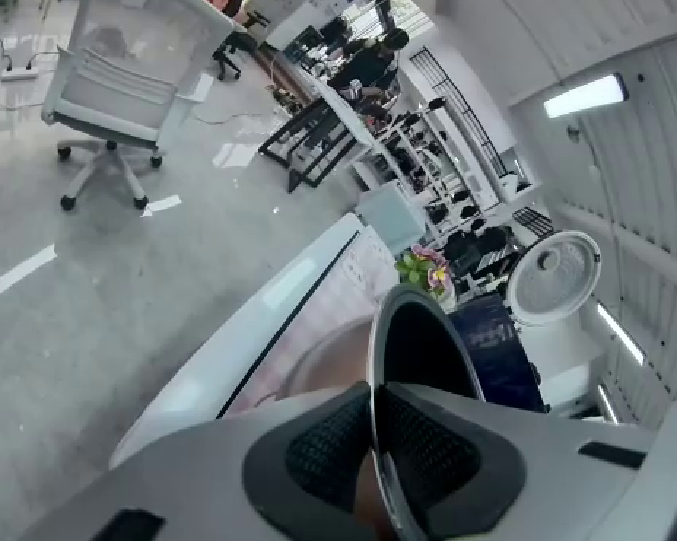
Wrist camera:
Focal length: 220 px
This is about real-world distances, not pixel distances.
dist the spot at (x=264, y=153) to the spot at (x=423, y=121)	2.44m
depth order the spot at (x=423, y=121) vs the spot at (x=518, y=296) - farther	the spot at (x=423, y=121)
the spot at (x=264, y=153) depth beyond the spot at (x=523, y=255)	1.41m
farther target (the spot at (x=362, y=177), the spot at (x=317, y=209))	the spot at (x=362, y=177)
